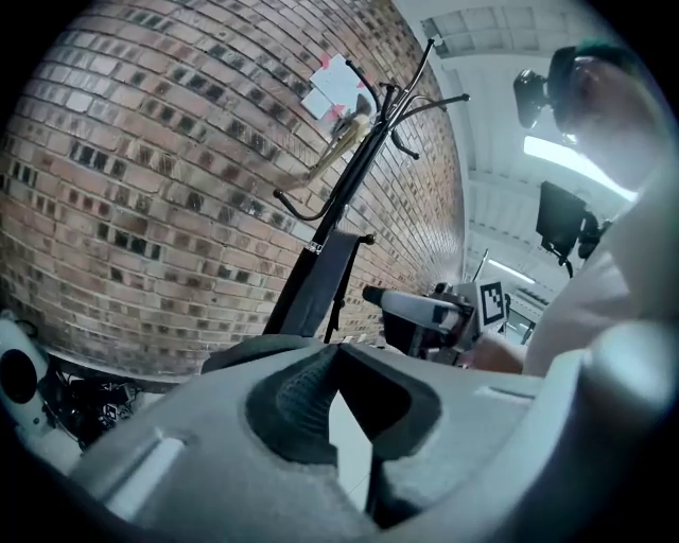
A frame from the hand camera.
How far does pixel [240, 310] lie from the point of view of this shot? Roughly is fine. Don't use digits.
Answer:
Five hundred seventy-four millimetres
1000 millimetres: is pixel [376, 335] farther than that from the camera? (Y/N)
Answer:
Y
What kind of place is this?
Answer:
It is an indoor space with a brick wall and a white ceiling with long bright lights.
how far away is the point at [317, 283] from pixel [213, 182]
Roughly is fine. Don't use digits.
Answer:
Four hundred twenty-six millimetres
Need to know if the point at [317, 283] is further from the camera than pixel [213, 182]. (Y/N)
Answer:
N
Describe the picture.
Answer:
A tilted fisheye view past a grey gripper with dark jaws shows a black coat stand against a brick wall, with papers on the wall, other equipment nearby and a blurry pale shape at the right.
